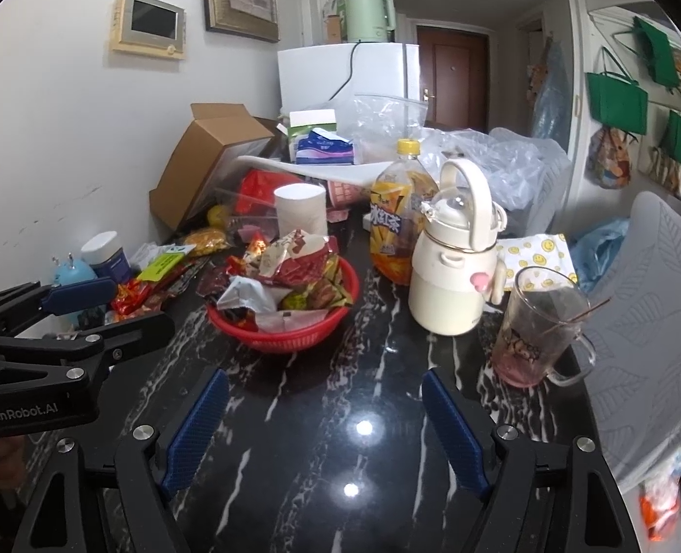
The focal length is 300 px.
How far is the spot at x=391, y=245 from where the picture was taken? Around 401 mm.
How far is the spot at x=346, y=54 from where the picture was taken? Around 825 mm.
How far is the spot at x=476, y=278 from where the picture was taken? Around 279 mm.
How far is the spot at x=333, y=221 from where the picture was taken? Around 564 mm.
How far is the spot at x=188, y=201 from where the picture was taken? Around 528 mm.
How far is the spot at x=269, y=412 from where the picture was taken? Around 268 mm.
